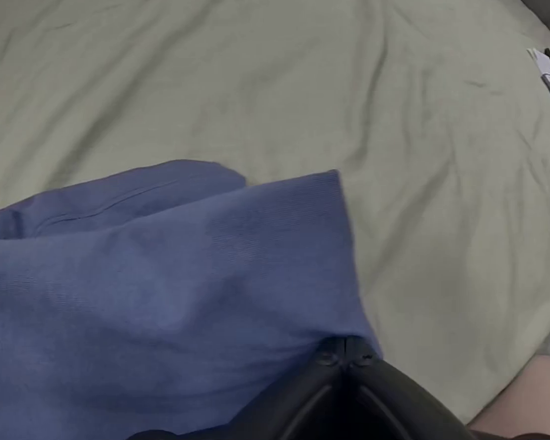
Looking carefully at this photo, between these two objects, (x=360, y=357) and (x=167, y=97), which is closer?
(x=360, y=357)

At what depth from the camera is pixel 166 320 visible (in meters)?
0.11

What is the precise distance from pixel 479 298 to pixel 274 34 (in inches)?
9.24

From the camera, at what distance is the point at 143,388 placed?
10.2 centimetres

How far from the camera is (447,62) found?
0.21m

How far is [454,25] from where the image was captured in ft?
0.82

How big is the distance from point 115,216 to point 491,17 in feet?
1.92

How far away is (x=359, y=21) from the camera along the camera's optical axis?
0.21 metres

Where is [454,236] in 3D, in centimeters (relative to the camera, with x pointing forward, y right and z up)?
(14.8, 10.9, -1.1)

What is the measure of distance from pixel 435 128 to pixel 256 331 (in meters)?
0.18

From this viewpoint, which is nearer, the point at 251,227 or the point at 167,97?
the point at 251,227

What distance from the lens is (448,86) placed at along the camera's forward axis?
0.20 meters

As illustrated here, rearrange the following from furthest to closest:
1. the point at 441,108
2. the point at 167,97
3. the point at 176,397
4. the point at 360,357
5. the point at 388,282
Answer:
1. the point at 441,108
2. the point at 167,97
3. the point at 388,282
4. the point at 176,397
5. the point at 360,357

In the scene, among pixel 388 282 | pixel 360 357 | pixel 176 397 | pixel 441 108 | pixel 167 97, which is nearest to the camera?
pixel 360 357

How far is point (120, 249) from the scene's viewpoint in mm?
115

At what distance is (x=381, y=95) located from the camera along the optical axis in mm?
178

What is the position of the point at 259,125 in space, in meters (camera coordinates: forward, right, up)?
(0.156, -0.010, 0.053)

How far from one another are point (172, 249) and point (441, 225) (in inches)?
5.82

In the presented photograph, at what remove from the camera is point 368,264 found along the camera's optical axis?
0.14m

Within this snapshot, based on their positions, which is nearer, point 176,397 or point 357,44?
point 176,397

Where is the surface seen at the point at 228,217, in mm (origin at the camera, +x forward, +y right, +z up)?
(122, -20, 1)

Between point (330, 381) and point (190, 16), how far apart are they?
251mm

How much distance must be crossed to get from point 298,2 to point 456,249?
0.24m
